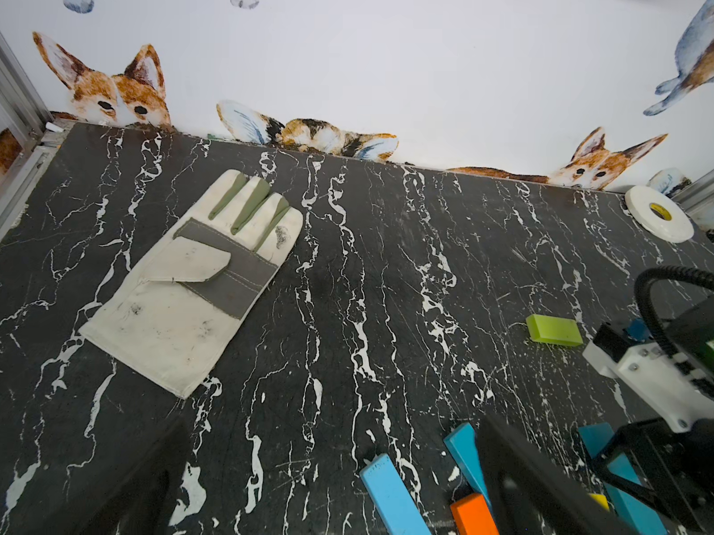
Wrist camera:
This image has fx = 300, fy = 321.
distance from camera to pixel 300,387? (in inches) 11.7 inches
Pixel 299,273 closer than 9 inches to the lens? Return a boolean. False
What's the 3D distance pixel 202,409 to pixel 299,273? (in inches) 6.4 inches
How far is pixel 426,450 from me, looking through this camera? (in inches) 11.9 inches
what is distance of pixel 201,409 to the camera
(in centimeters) 26.5 centimeters
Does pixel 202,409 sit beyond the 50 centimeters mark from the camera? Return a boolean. False
